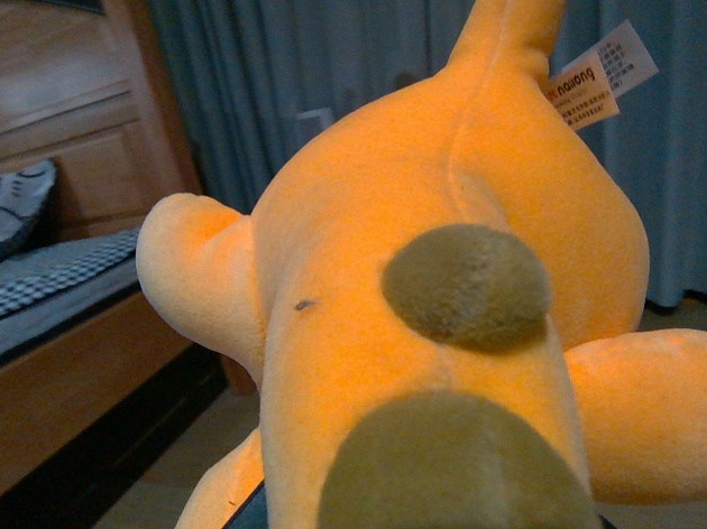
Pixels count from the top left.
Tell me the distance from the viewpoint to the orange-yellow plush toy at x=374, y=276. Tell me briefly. The depth of the orange-yellow plush toy at x=374, y=276 is 2.7 inches.
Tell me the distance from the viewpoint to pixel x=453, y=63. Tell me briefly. Relative to the camera, pixel x=453, y=63 sits at a depth of 5.3 inches.
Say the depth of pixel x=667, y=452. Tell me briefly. Pixel x=667, y=452 is at a depth of 3.6 inches.
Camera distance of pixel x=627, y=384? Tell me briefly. The depth of pixel x=627, y=384 is 3.8 inches.
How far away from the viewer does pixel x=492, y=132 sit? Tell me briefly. Relative to the camera, pixel x=492, y=132 sits at a depth of 4.5 inches.
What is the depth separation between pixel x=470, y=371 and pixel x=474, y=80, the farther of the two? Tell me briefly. Pixel x=474, y=80 is more remote from the camera than pixel x=470, y=371 by 2.6 inches.
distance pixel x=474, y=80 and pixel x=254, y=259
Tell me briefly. The estimated distance from pixel x=254, y=259 to pixel x=474, y=80 is 3.1 inches.
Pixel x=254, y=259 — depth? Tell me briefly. Relative to the camera, pixel x=254, y=259 sits at a depth of 4.6 inches.
